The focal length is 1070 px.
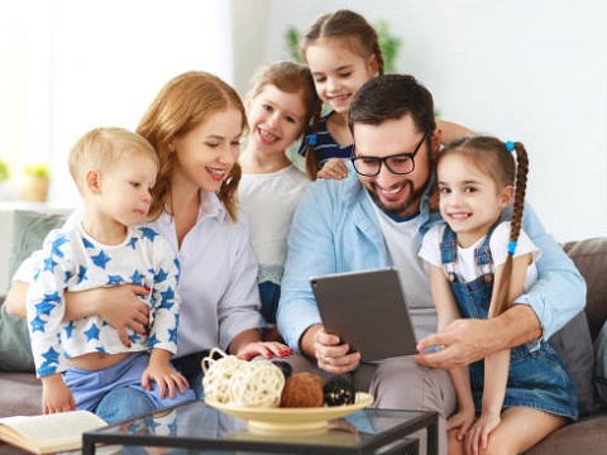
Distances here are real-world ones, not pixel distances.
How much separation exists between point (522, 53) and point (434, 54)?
50cm

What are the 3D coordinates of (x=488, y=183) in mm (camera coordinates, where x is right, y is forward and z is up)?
(397, 2293, 94)

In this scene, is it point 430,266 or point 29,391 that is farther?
point 29,391

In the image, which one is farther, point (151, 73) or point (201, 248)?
point (151, 73)

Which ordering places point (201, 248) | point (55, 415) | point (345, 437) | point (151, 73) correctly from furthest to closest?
point (151, 73) > point (201, 248) > point (55, 415) > point (345, 437)

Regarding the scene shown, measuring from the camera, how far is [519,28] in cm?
596

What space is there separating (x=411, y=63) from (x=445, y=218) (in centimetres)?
395

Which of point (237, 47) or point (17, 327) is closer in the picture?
point (17, 327)

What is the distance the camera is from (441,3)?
6.09 meters

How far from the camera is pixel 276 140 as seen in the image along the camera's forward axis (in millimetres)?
2837

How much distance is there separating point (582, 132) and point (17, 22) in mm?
3063

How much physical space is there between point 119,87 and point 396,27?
6.02 feet

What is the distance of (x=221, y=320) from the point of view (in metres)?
2.64

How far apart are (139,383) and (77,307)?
0.76 feet

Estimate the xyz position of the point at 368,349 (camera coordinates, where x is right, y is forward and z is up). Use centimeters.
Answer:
(13, 209, -24)

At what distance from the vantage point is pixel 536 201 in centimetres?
600

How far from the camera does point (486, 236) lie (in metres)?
2.33

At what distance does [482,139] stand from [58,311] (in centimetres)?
98

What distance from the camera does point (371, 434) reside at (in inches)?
67.9

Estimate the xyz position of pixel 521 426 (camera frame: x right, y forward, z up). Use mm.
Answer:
(461, 2263, -421)

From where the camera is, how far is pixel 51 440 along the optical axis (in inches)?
74.3

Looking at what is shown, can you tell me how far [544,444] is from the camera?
230cm

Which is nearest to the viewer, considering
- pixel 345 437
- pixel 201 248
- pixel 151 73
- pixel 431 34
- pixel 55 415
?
pixel 345 437
